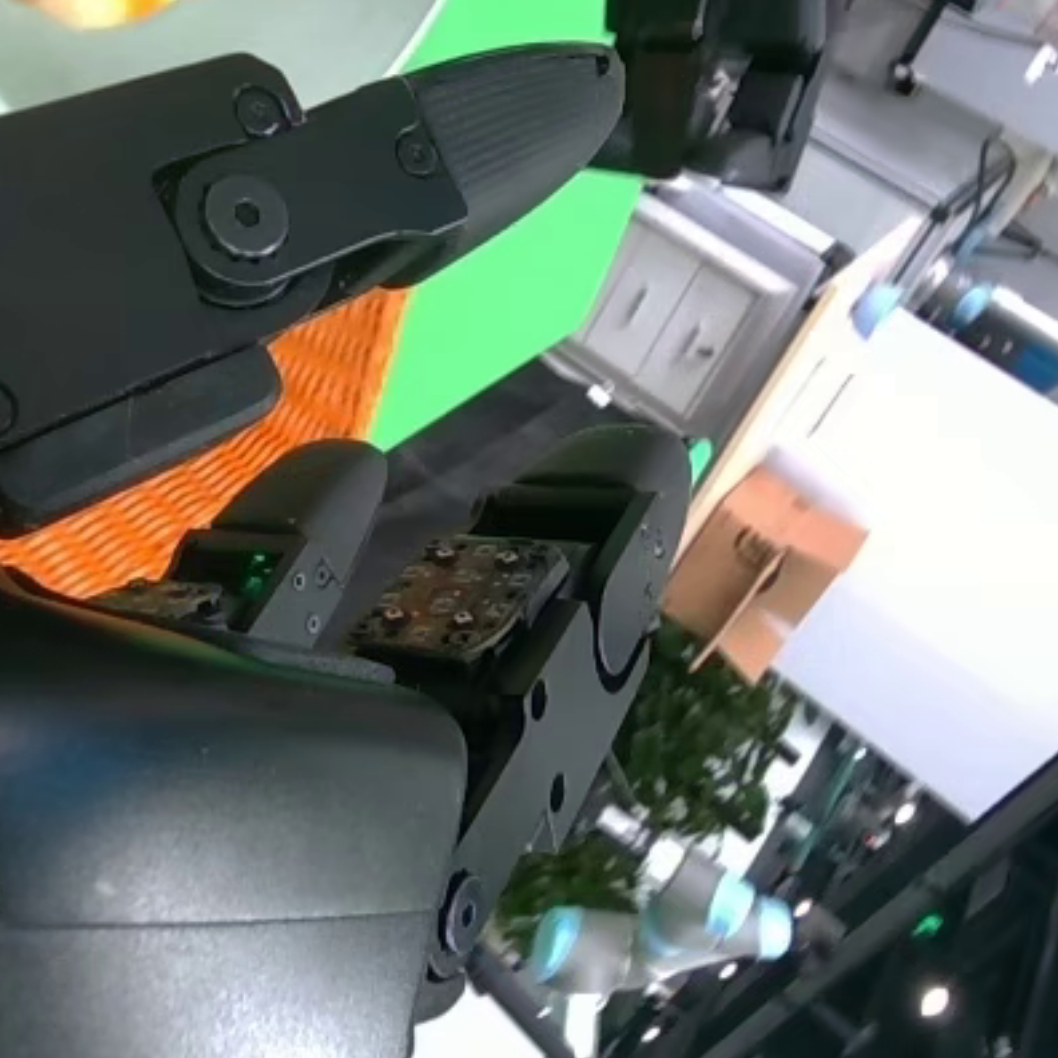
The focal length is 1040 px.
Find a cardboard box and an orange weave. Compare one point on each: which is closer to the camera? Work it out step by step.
Cardboard box: pixel (768, 554), depth ≈ 234.6 cm
Orange weave: pixel (335, 359), depth ≈ 49.0 cm
Compare the depths: 49.0 < 234.6
Closer: orange weave
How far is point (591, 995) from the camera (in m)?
1.541
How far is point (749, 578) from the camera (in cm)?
238.1
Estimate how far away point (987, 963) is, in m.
4.628
